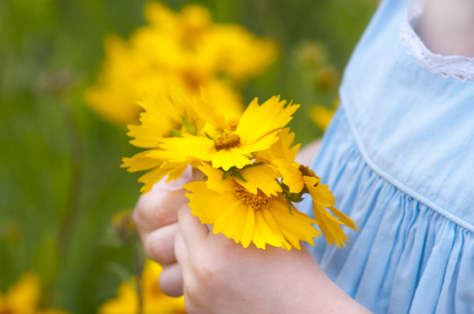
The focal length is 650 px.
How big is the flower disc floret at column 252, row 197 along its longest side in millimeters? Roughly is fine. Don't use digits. Thirteen millimetres
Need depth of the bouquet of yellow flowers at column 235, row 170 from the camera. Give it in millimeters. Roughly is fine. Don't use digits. Two hundred forty millimetres
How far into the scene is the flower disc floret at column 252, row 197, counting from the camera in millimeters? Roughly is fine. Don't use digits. Two hundred forty-one millimetres
